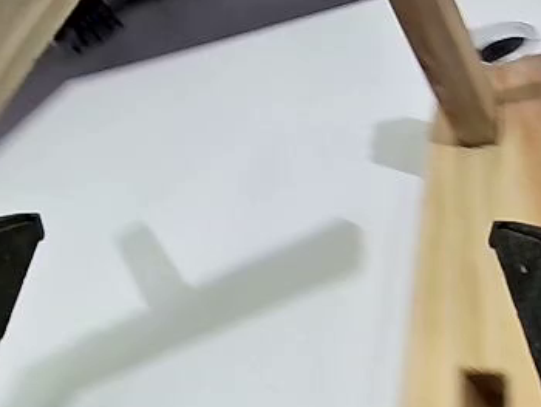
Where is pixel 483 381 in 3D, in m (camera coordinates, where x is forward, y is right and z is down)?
(0.143, 0.064, 0.054)

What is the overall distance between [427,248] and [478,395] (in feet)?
0.179

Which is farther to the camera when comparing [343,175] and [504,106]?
[343,175]

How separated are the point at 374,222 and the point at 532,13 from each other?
19.7 cm

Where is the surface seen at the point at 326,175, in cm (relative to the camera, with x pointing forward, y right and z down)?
(28.7, 3.5, -1.7)

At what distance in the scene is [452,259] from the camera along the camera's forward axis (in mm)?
172

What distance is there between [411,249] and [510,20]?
0.666 ft

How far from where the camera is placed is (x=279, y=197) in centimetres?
29.4

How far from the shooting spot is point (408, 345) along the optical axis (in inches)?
6.16

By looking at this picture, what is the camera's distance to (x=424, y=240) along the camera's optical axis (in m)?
0.185

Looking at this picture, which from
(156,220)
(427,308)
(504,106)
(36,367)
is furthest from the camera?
(156,220)

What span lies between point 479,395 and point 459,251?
0.050 metres

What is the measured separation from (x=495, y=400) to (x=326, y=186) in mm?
155

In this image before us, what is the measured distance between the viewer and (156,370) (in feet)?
0.766

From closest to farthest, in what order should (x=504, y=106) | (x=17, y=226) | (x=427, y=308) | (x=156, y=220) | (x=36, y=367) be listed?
(x=17, y=226)
(x=427, y=308)
(x=504, y=106)
(x=36, y=367)
(x=156, y=220)

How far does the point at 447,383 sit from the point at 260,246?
5.53 inches

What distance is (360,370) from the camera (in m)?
0.185

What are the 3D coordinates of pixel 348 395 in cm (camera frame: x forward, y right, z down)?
(18.0, 3.0, 7.3)

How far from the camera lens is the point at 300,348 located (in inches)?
8.05

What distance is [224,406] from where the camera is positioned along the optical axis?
0.659ft

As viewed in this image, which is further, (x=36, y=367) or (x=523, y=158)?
(x=36, y=367)

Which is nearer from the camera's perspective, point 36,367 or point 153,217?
point 36,367

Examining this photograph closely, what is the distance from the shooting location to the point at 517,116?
0.208m
